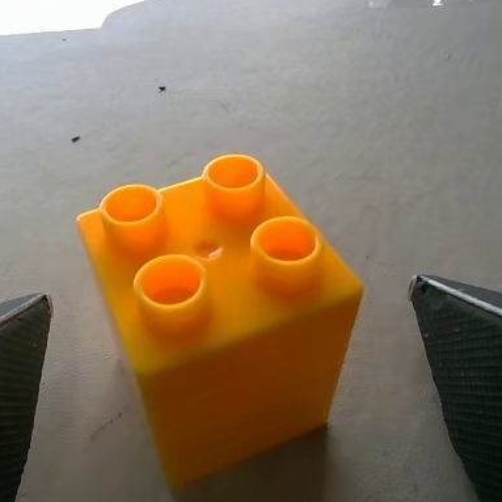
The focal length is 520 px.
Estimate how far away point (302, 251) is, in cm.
7.9
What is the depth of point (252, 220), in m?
0.09
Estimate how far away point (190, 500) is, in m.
0.09
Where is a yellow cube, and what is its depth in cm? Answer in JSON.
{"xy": [219, 308], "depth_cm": 7.5}
